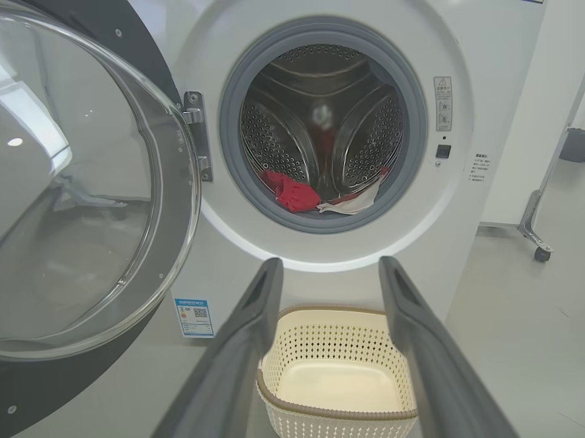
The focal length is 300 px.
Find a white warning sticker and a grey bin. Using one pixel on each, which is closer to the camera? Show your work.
White warning sticker: pixel (442, 83), depth: about 42.7 cm
Grey bin: pixel (581, 137), depth: about 256.0 cm
Depths: 42.7 < 256.0
Answer: white warning sticker
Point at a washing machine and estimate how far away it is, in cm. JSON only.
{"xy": [285, 123], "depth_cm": 72.4}
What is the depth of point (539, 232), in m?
1.30
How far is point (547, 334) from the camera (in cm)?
73.5
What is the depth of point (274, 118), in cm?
71.3
